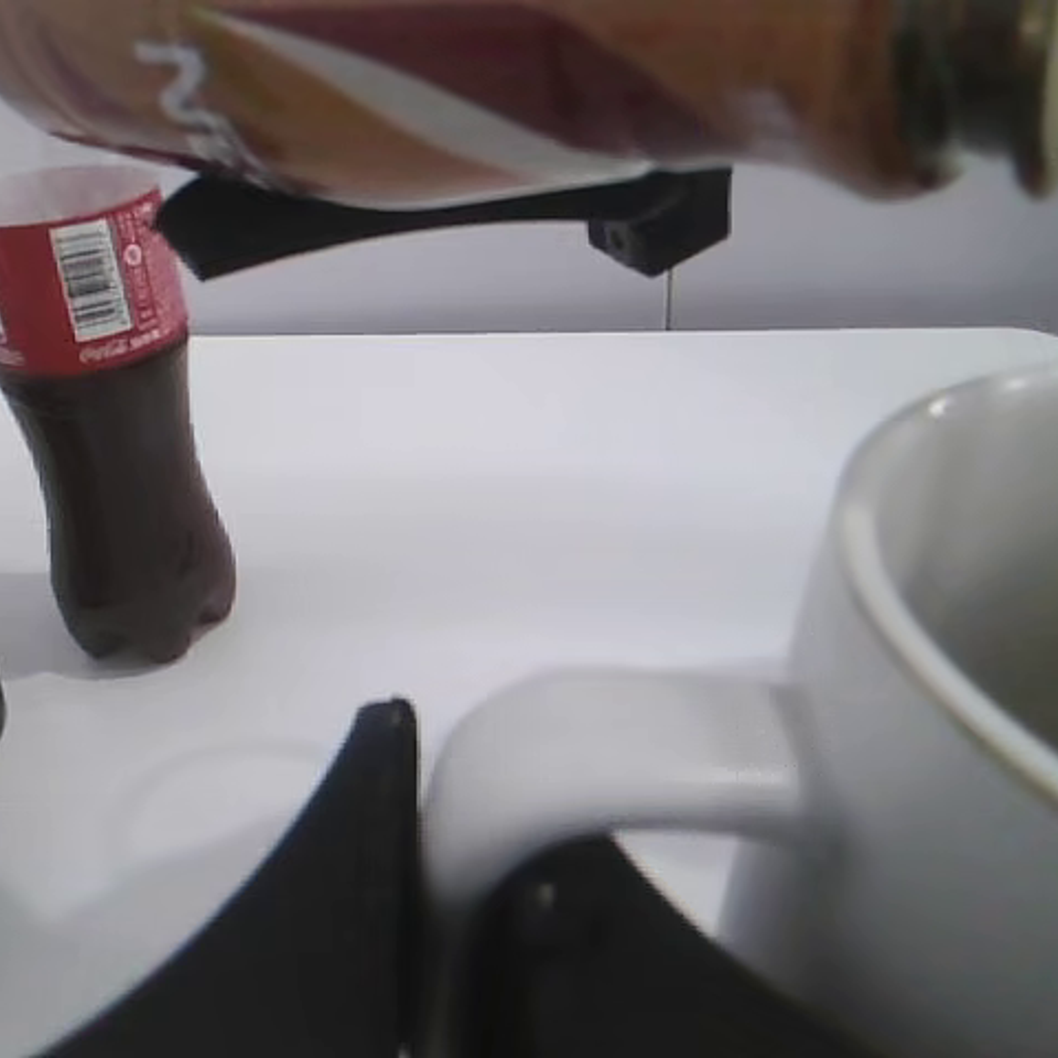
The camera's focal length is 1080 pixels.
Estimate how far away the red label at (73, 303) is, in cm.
29.8
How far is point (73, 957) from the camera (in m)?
0.273
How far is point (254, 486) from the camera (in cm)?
47.5
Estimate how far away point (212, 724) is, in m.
0.343
